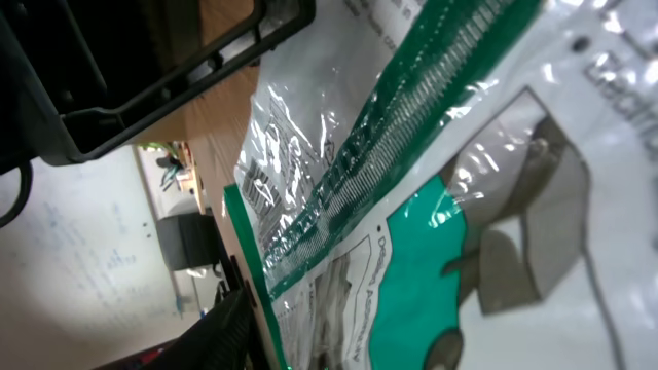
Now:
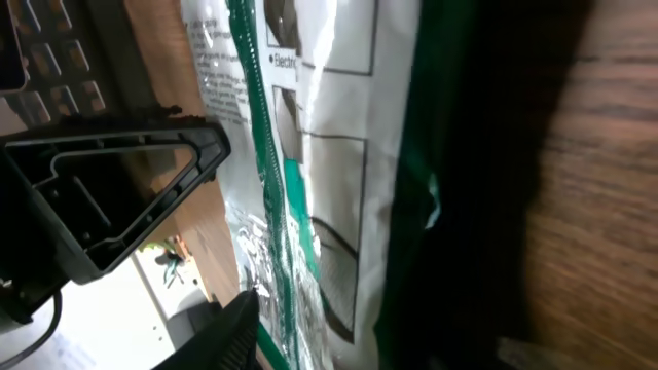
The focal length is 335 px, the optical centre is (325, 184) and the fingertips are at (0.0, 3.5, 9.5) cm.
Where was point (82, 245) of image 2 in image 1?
[59, 107]
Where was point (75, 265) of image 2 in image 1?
[45, 135]
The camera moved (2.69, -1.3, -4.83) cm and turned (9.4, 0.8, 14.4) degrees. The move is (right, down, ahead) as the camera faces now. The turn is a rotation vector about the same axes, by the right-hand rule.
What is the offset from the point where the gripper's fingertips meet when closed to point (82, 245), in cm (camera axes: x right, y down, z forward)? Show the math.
Same point in image 1: (59, 107)
Lens distortion: small
Without the rotation = (59, 107) rotated by (-9.4, -0.8, -14.4) degrees = (49, 231)
Parallax in x = 49 − 82 = -33 px
Pixels from centre = 49 − 325 = -276 px
Depth = (focal length × move right − pixels from centre × move ahead) ÷ parallax = (335 × 2.69 − (-276) × (-4.83)) ÷ (-33) = (901.15 − 1333.08) ÷ (-33) = -431.93 ÷ (-33) = 13.1 cm
Right of the camera ≈ -9.7 cm
Down from the camera ≈ 2.4 cm
Offset = (right, down, depth) − fingertips = (-9.7, 2.4, 13.1) − (0.0, 3.5, 9.5) = (-9.7, -1.1, 3.6) cm
Is that point where the fingertips would close? no
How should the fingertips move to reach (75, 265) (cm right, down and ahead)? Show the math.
Same point in image 1: (45, 135)
Lens distortion: small
Without the rotation = (45, 135) rotated by (-9.4, -0.8, -14.4) degrees = (39, 262)
Parallax in x = 39 − 75 = -36 px
Pixels from centre = 39 − 325 = -286 px
Depth = (focal length × move right − pixels from centre × move ahead) ÷ parallax = (335 × 2.69 − (-286) × (-4.83)) ÷ (-36) = (901.15 − 1381.38) ÷ (-36) = -480.23 ÷ (-36) = 13.3 cm
Right of the camera ≈ -10.1 cm
Down from the camera ≈ 3.3 cm
Offset = (right, down, depth) − fingertips = (-10.1, 3.3, 13.3) − (0.0, 3.5, 9.5) = (-10.1, -0.2, 3.8) cm
Is that point where the fingertips would close? no
